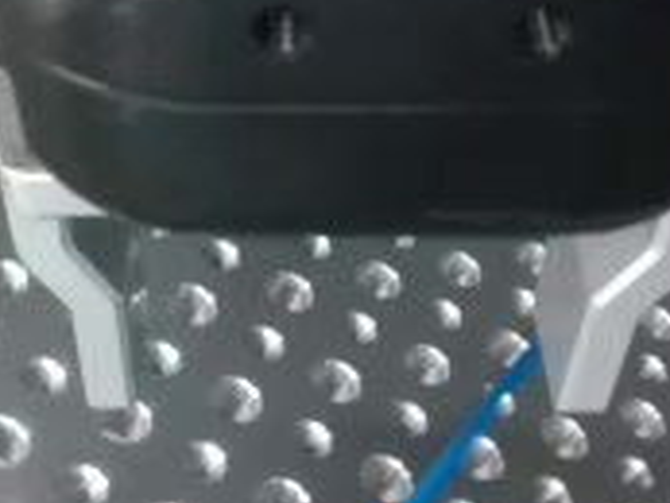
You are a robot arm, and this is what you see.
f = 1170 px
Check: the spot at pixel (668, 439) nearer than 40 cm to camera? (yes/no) yes
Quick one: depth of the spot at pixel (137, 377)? approximately 18.6 cm
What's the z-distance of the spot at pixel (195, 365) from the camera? approximately 19.2 cm
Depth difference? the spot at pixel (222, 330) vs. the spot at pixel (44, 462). approximately 3.1 cm
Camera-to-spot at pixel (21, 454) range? approximately 16.8 cm
